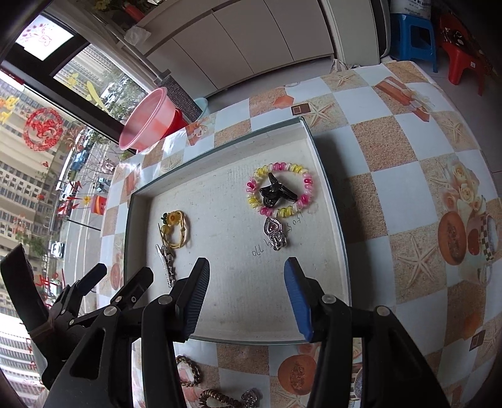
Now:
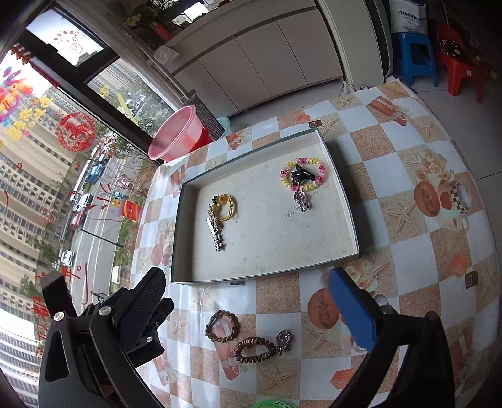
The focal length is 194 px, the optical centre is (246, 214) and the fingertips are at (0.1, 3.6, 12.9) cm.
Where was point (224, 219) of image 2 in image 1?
[176, 246]
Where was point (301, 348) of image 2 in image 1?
[270, 407]
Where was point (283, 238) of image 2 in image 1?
[248, 284]
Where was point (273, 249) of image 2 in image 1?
[235, 298]
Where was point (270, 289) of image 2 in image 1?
[233, 346]
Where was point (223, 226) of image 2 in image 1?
[175, 256]
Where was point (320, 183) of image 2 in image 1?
[304, 206]
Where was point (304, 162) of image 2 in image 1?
[282, 169]
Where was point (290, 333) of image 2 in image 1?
[257, 394]
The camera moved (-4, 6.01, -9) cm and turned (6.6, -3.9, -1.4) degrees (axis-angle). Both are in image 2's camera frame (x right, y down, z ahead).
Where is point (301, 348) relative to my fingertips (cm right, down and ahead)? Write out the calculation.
Same point in image 1: (270, 407)
Lens distortion: too large to triangulate
Depth ≈ 19.4 cm
Right of the camera ≈ 7.0 cm
Down from the camera ≈ 16.9 cm
From the fingertips = (right, down, depth) − fingertips = (7.0, 16.9, 19.4) − (0.1, 3.6, 12.9) = (6.9, 13.3, 6.5) cm
If I closed now, would that point be between the fingertips? no
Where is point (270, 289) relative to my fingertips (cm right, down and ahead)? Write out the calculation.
Same point in image 1: (233, 346)
Lens distortion: too large to triangulate
Depth ≈ 25.1 cm
Right of the camera ≈ 3.3 cm
Down from the camera ≈ 10.3 cm
From the fingertips = (right, down, depth) − fingertips = (3.3, 10.3, 25.1) − (0.1, 3.6, 12.9) = (3.2, 6.7, 12.2) cm
If I closed now, would that point be between the fingertips? no
